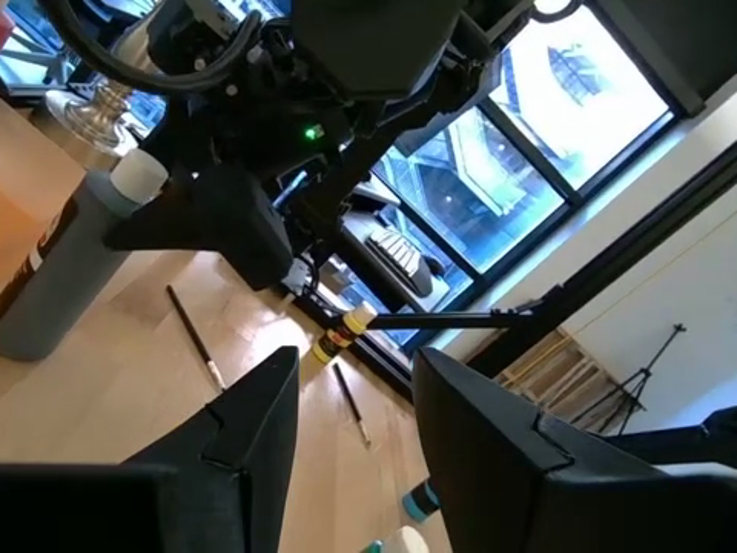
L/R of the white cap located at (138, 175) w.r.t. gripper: left
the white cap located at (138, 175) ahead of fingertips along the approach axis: 0.21 meters
